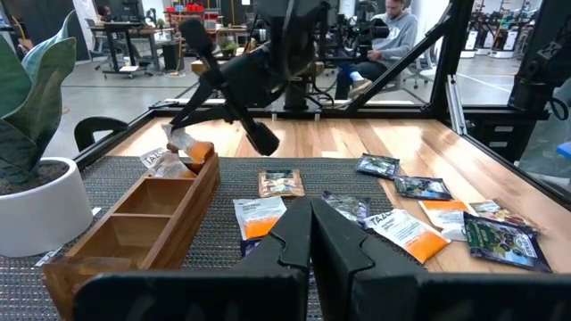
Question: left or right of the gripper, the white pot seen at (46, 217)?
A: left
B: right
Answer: A: left

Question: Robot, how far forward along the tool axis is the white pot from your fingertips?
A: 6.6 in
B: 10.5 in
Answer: A: 6.6 in

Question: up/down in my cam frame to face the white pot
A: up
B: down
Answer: B: down

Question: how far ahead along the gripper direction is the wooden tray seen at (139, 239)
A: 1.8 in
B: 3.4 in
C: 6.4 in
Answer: C: 6.4 in

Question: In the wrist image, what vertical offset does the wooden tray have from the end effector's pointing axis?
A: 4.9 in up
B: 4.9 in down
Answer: B: 4.9 in down

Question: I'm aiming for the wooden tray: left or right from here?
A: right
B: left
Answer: B: left

